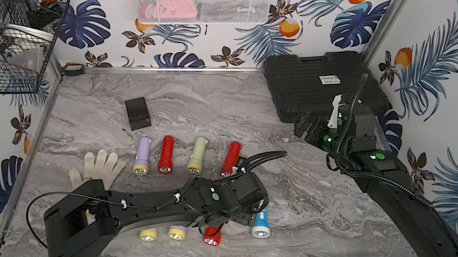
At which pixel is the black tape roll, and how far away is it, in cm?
(70, 68), 123.2 cm
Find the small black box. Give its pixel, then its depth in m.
(137, 109), 1.074 m
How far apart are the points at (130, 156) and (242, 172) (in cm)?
47.1
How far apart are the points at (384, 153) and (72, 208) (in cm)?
55.6
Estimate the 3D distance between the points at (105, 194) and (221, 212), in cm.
21.9
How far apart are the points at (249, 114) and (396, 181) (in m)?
0.605
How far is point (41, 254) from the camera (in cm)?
82.2
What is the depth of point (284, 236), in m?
0.853
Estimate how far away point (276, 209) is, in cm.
89.5
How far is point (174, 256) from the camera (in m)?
0.823
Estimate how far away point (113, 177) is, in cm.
95.3
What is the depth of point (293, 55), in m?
1.215
